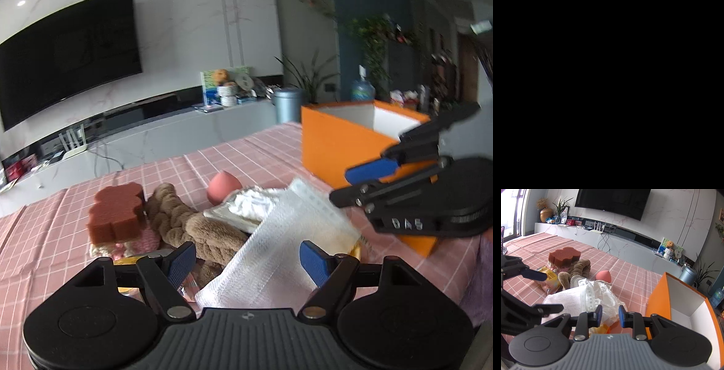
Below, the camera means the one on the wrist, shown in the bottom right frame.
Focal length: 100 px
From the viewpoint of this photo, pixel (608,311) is 18.4 cm away.
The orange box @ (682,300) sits 30.4 cm from the camera.
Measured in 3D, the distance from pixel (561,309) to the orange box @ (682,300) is 36.6 cm.
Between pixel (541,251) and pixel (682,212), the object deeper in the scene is pixel (682,212).
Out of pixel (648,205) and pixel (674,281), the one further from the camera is pixel (648,205).
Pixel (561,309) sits 13.7 cm from the camera.
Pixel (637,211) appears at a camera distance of 122.4 cm.
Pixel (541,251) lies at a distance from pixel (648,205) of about 157.4 cm.
